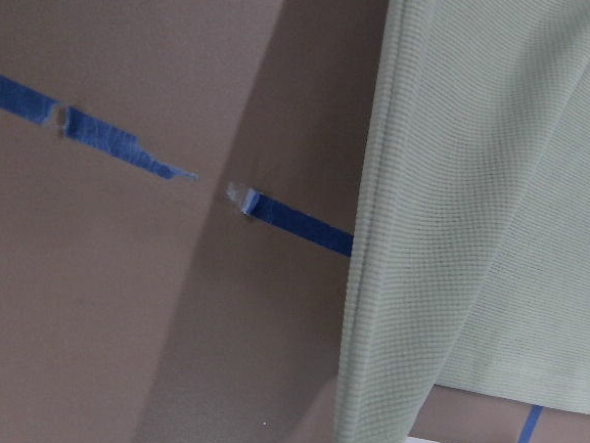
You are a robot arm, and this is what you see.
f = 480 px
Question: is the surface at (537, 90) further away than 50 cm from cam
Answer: No.

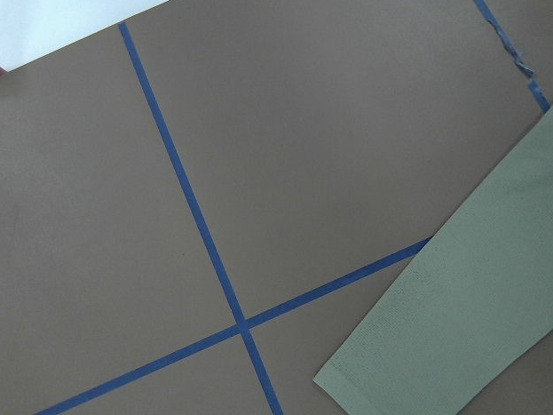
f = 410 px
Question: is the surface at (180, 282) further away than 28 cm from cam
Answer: Yes.

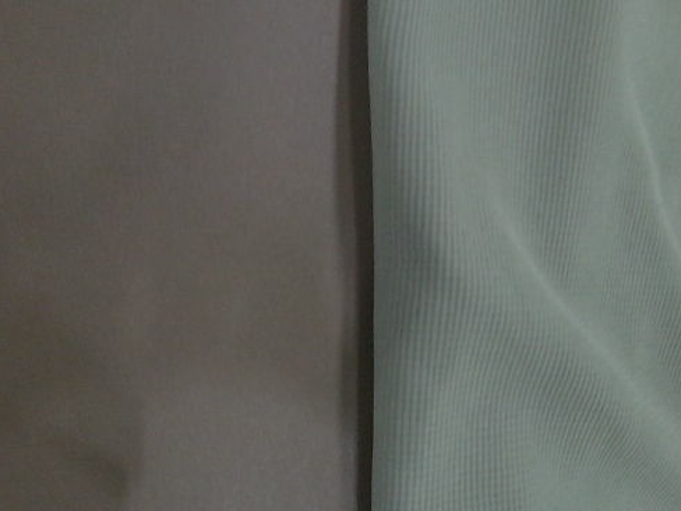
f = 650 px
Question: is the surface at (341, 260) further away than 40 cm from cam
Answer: No.

